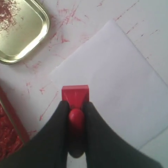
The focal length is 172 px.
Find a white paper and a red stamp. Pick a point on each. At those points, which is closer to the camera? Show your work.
White paper: pixel (121, 94), depth ≈ 22.1 cm
Red stamp: pixel (75, 95), depth ≈ 11.7 cm
Compare the depths: 11.7 < 22.1
Answer: red stamp
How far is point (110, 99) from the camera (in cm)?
22.0
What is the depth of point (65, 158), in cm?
10.2
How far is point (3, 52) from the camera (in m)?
0.22
